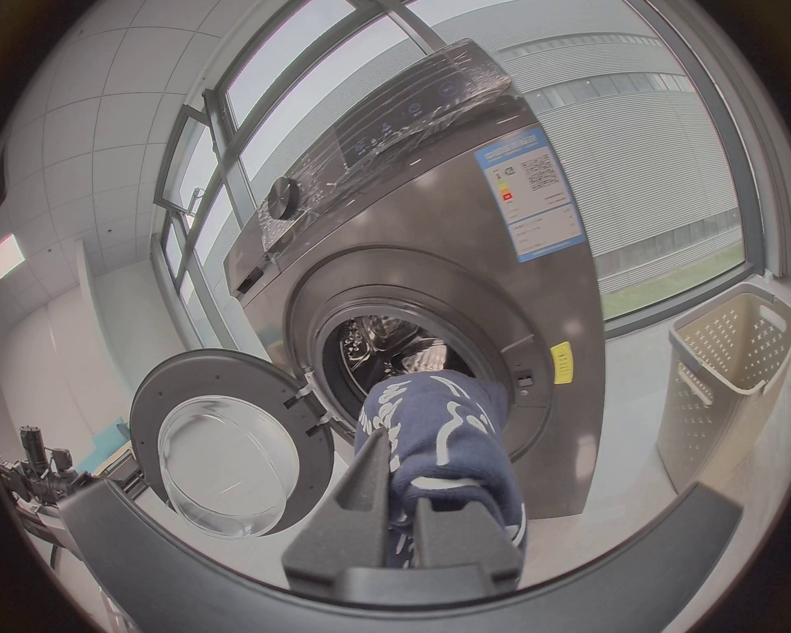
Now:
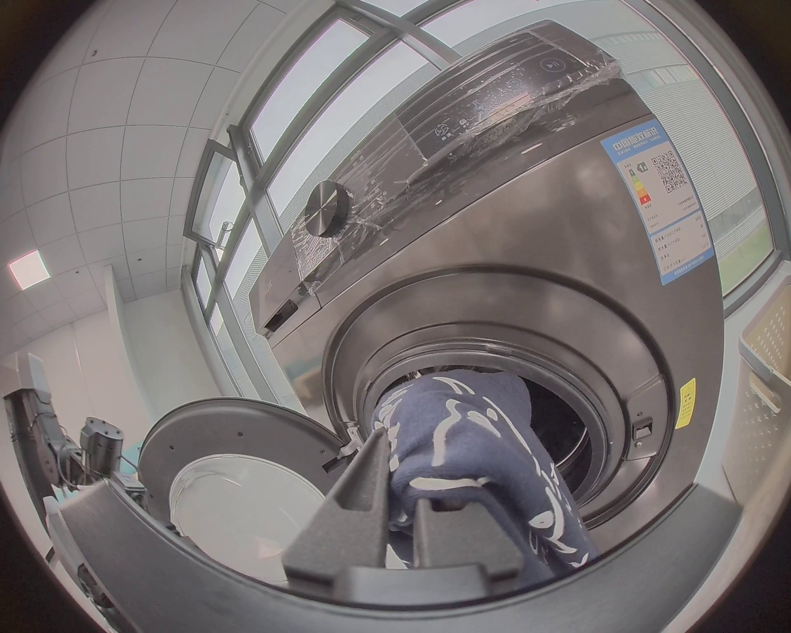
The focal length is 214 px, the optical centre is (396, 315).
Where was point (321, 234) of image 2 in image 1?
[279, 217]
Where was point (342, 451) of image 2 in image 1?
[300, 392]
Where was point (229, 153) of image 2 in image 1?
[203, 119]
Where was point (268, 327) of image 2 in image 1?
[240, 289]
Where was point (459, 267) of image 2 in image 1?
[370, 245]
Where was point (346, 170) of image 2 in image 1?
[298, 169]
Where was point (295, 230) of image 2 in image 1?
[261, 211]
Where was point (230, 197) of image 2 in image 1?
[202, 163]
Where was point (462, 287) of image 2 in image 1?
[374, 259]
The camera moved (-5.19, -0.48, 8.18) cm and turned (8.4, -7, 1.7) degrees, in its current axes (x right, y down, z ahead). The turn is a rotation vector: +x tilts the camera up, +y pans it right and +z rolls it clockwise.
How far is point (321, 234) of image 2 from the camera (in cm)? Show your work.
Same point in image 1: (279, 217)
Lens distortion: too large to triangulate
Depth by eye ≈ 20.2 cm
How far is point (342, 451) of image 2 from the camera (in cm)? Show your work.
Same point in image 1: (300, 392)
Lens distortion: too large to triangulate
Depth by eye ≈ 30.7 cm
